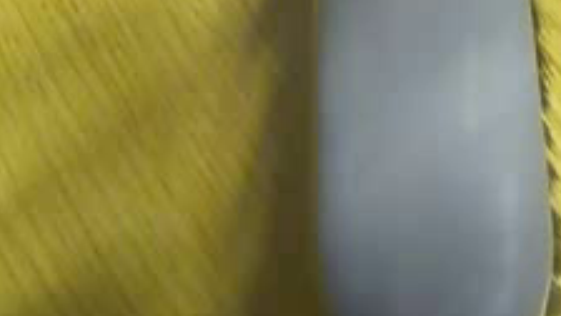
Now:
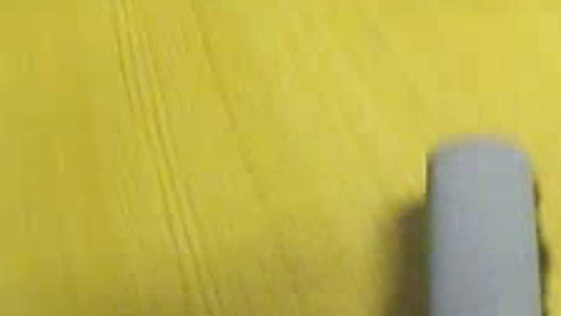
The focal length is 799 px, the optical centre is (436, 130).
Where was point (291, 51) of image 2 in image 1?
out of view
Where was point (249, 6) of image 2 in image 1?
out of view
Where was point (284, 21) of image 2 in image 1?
out of view
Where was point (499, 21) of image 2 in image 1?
out of view
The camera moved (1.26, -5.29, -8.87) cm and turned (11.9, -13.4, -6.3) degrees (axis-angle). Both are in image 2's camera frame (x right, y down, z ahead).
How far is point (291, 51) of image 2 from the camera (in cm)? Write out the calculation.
Same point in image 1: out of view, so can't triangulate
Depth by eye ~ 31.8 cm
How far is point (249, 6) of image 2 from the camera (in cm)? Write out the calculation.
Same point in image 1: out of view, so can't triangulate
Depth by eye ~ 33.8 cm
